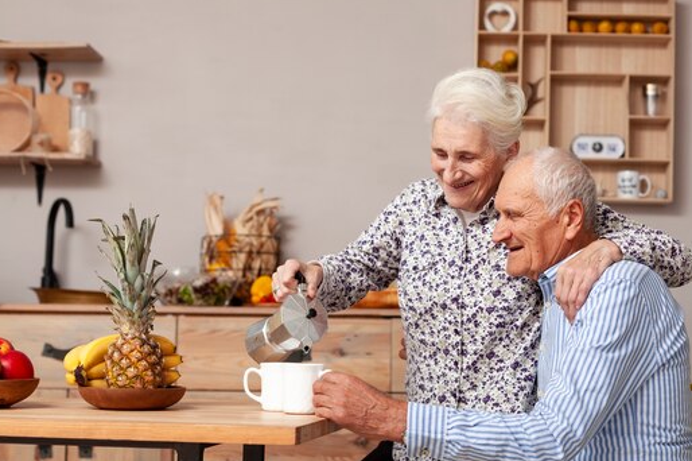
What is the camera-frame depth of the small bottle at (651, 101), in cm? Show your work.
Edges: (652, 82), (652, 116)
Actual span across the view ≈ 13.6 cm
Apparent span = 116 - 82 = 34 px
Focal length ≈ 1020 px
Depth = focal length × actual span / apparent span = 1020 × 13.6 / 34 = 408.0 cm
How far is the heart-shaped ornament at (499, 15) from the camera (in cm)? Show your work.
Edges: (483, 17), (517, 17)
Actual span across the view ≈ 13.7 cm
Apparent span = 517 - 483 = 34 px
Depth = focal length × actual span / apparent span = 1020 × 13.7 / 34 = 411.0 cm
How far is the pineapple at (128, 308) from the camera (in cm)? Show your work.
Edges: (129, 207), (147, 389)
Actual span across the view ≈ 31.8 cm
Apparent span = √((147 - 129)² + (389 - 207)²) = 183 px
Depth = focal length × actual span / apparent span = 1020 × 31.8 / 183 = 177.2 cm
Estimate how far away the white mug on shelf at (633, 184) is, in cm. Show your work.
Edges: (616, 184), (651, 184)
Actual span across the view ≈ 13.9 cm
Apparent span = 651 - 616 = 35 px
Depth = focal length × actual span / apparent span = 1020 × 13.9 / 35 = 405.1 cm
